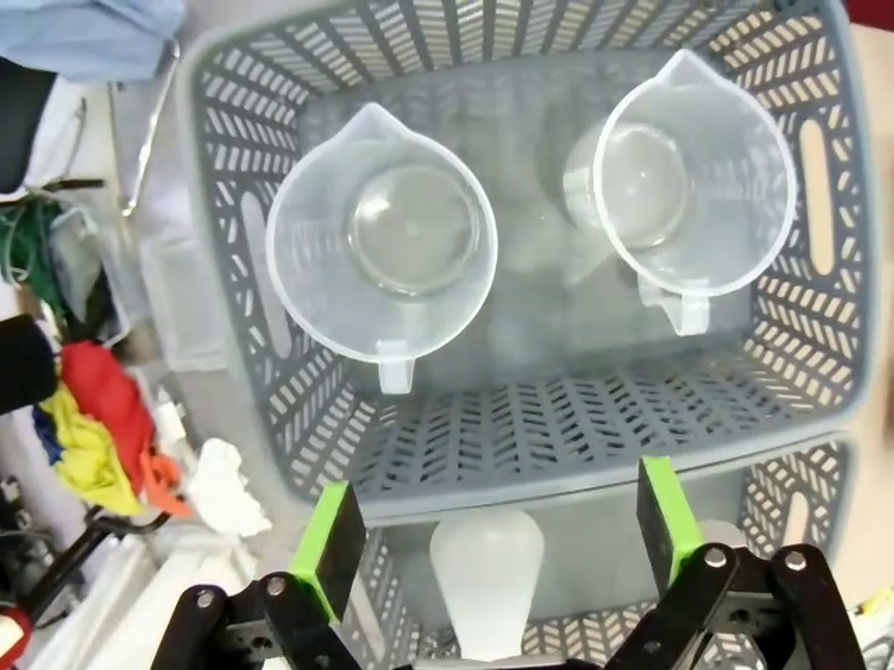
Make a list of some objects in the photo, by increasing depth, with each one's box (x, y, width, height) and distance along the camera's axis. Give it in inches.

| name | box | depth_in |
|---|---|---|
| gray plastic basket | [179, 0, 700, 522] | 10.1 |
| clear plastic measuring cup | [563, 50, 233, 285] | 11.1 |
| clear plastic measuring cup | [267, 103, 230, 291] | 12.0 |
| gray plastic basket | [342, 441, 513, 229] | 14.8 |
| green cloth | [0, 197, 64, 121] | 40.8 |
| clear plastic container | [38, 190, 111, 158] | 43.1 |
| yellow cloth | [41, 381, 101, 134] | 43.3 |
| red cloth | [61, 342, 93, 152] | 44.2 |
| blue cloth | [32, 405, 31, 60] | 45.1 |
| orange cloth | [140, 447, 53, 71] | 46.4 |
| clear plastic container | [140, 236, 86, 137] | 49.5 |
| white cloth | [186, 438, 86, 99] | 51.1 |

